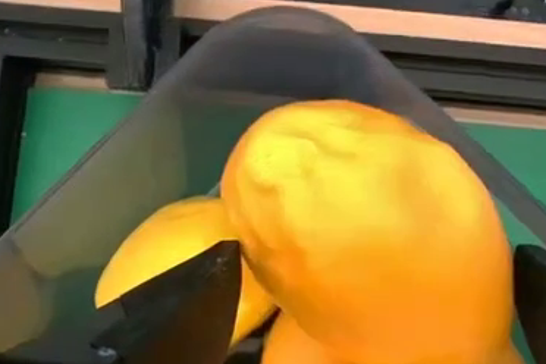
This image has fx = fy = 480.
Q: What two moves in the plane normal to the approach direction would put the TCP in line with the topmost yellow-orange fruit seen at <364, 235>? Use cm.
A: Left by 0.2 centimetres; up by 1.4 centimetres
